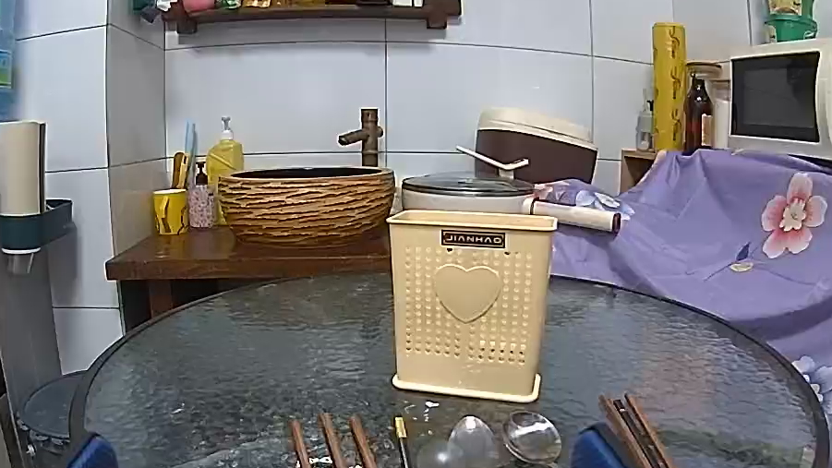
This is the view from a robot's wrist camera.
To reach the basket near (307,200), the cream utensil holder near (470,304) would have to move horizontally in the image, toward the left.
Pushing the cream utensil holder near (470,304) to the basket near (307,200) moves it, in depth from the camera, farther
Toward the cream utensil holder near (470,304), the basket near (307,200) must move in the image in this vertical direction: down.
